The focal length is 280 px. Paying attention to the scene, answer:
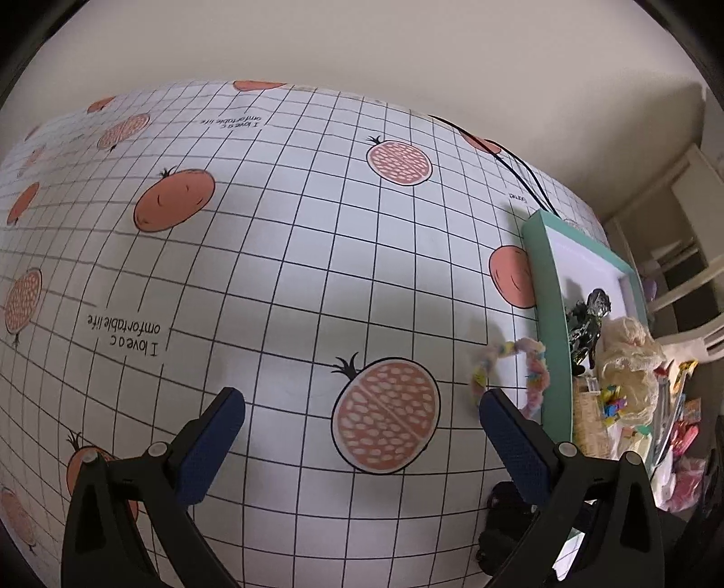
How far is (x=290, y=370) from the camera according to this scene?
0.481 feet

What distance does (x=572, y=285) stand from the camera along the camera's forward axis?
23.0 centimetres

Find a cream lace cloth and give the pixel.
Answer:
(629, 358)

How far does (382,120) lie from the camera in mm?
253

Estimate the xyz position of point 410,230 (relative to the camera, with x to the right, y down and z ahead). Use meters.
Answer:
(0.037, -0.060, 0.201)

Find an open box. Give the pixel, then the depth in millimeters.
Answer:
[550, 317], 186 millimeters

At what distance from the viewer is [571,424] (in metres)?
0.14

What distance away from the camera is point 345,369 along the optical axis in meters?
0.15

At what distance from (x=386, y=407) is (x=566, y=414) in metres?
0.13

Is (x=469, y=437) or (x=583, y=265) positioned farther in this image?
(x=583, y=265)

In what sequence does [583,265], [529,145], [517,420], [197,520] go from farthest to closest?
[529,145] > [583,265] > [197,520] > [517,420]

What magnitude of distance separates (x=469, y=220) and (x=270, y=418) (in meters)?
0.22

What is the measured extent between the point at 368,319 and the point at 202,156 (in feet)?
0.65

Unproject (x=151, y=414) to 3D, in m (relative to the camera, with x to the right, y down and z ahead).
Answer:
(-0.118, 0.058, 0.116)

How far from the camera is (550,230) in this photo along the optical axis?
0.23 meters

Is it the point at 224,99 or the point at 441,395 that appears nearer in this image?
the point at 441,395

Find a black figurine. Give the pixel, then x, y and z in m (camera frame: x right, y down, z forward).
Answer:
(588, 317), at (0.199, 0.005, 0.183)

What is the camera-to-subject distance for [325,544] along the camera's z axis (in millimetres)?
114

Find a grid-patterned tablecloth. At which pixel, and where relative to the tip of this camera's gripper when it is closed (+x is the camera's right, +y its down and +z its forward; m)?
(281, 253), offset (-0.050, -0.071, 0.039)

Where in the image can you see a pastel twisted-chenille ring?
(512, 367)

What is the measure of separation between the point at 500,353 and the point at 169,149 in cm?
32.8

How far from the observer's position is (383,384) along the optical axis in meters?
0.16
